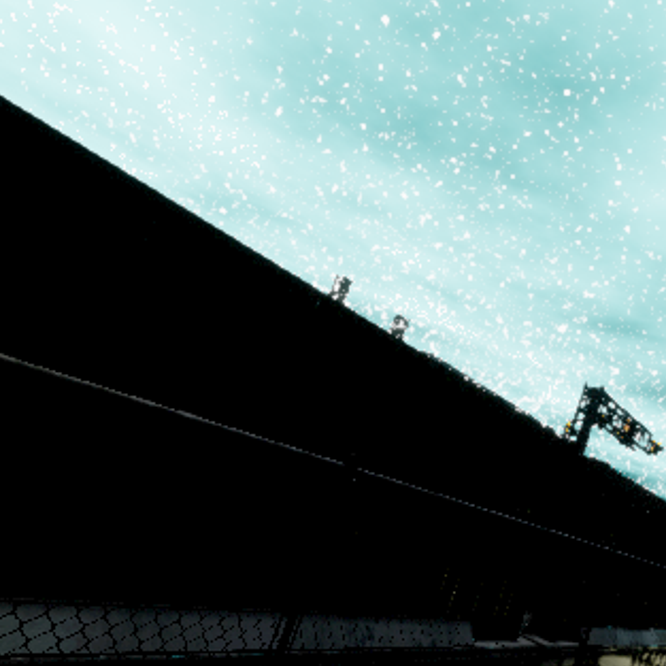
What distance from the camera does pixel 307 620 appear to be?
18.4 ft

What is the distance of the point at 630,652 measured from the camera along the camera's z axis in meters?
11.0

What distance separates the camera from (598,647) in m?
9.90

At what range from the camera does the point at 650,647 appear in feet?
38.7

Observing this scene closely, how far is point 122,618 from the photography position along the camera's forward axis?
4.48 m

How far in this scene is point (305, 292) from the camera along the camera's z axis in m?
5.21

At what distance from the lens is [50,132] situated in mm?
3879

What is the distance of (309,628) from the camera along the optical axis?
5.60 meters

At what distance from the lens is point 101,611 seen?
14.4 ft
